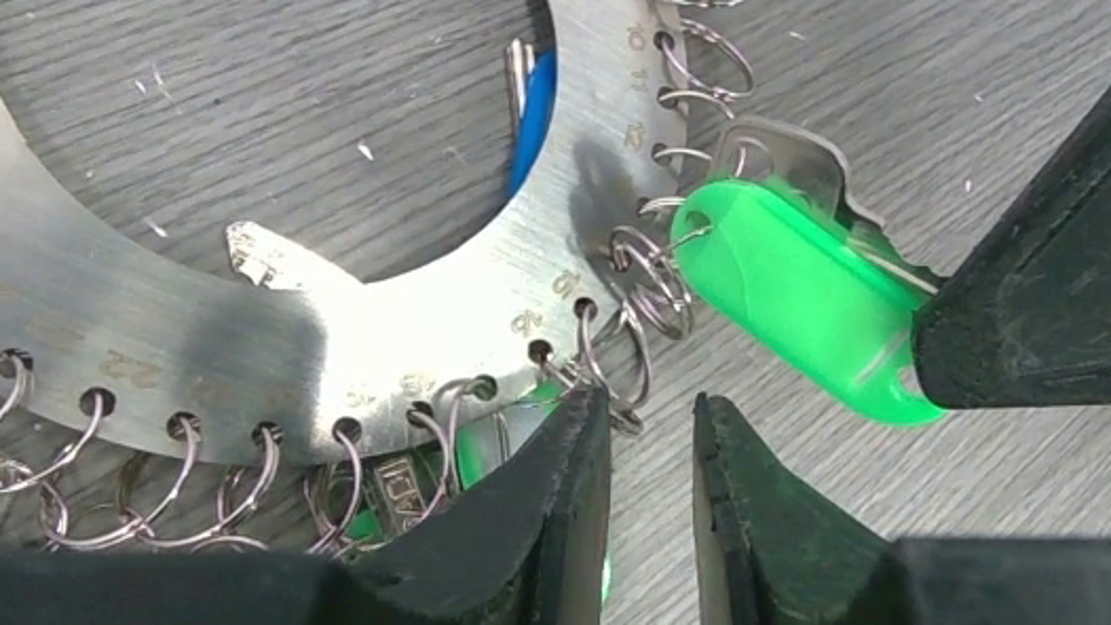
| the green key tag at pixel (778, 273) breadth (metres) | 0.02 |
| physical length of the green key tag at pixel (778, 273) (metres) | 0.04 |
